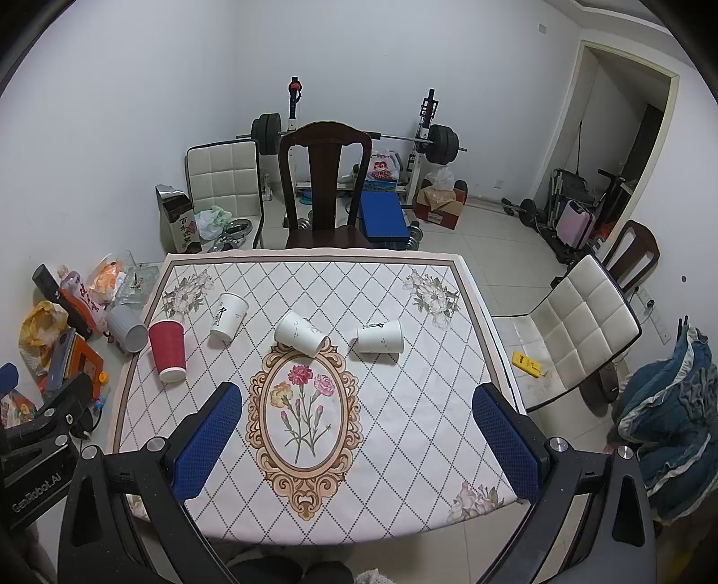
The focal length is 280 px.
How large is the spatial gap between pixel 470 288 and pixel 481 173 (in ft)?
7.402

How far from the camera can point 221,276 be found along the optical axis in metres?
0.672

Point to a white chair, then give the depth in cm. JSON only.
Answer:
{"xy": [579, 333], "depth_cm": 82.3}

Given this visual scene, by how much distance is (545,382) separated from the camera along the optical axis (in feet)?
2.874

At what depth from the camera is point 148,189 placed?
831mm

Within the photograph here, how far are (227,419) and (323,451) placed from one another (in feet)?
1.324

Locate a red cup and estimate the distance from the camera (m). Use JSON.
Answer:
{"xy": [168, 351], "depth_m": 0.451}

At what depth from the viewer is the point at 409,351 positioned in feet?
1.933

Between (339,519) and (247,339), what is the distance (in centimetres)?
40.8

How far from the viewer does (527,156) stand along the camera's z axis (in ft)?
7.106

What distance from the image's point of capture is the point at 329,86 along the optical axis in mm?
1621

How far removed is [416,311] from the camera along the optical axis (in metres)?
0.663

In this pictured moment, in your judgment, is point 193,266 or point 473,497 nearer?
point 473,497

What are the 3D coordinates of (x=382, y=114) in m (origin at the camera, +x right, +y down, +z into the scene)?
(0.198, -1.546, 1.856)

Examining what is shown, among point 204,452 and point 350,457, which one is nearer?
point 204,452

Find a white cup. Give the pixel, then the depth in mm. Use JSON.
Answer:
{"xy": [228, 317], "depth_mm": 531}

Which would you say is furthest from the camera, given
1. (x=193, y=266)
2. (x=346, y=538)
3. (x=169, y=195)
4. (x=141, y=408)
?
(x=169, y=195)

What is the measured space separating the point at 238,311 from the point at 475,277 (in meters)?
1.717

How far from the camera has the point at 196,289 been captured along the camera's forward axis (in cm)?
63.5

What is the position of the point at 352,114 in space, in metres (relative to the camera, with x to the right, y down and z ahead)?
(-0.038, -1.520, 1.837)
